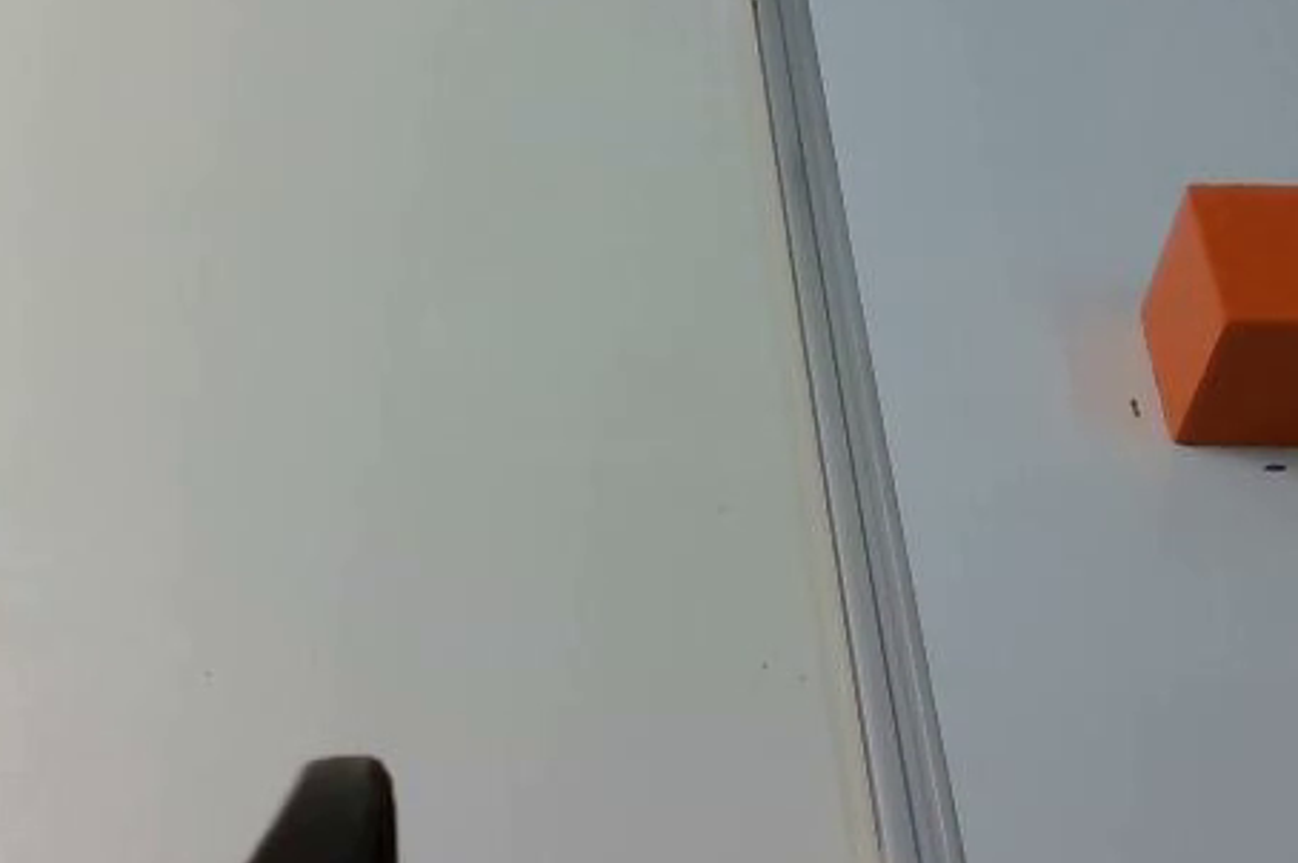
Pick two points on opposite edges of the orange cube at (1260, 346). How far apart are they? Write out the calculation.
True span ~ 7.0 cm
Edges: (1260, 184), (1260, 447)
Span in the image = 447 - 184 = 263 px
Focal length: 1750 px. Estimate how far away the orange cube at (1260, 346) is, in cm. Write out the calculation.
Distance = focal length * true span / span in the image = 1750 * 7.0 / 263 = 46.6 cm
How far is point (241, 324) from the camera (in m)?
0.521
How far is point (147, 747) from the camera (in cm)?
42.8
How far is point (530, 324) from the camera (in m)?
0.520
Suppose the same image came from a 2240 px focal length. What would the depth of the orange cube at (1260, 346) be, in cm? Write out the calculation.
Distance = focal length * true span / span in the image = 2240 * 7.0 / 263 = 59.6 cm
